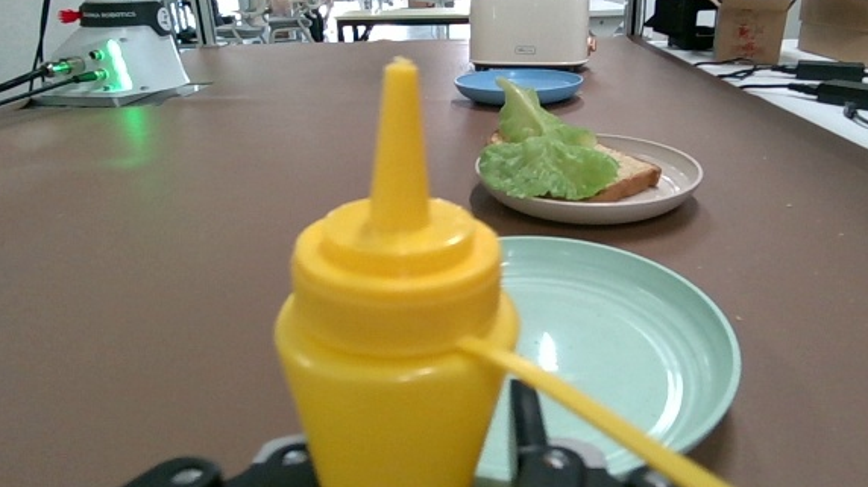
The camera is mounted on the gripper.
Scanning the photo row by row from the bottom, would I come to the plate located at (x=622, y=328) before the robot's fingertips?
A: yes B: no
B: no
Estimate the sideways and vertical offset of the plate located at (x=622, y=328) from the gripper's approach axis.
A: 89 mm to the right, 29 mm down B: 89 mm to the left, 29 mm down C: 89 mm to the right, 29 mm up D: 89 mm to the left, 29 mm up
A: 89 mm to the right, 29 mm down
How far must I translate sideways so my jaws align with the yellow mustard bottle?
3 mm to the left
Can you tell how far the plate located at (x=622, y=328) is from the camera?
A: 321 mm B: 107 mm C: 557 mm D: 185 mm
A: 321 mm
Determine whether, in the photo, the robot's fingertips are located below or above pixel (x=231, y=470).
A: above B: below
A: above
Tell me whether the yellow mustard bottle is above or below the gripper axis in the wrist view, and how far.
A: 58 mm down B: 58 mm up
B: 58 mm up
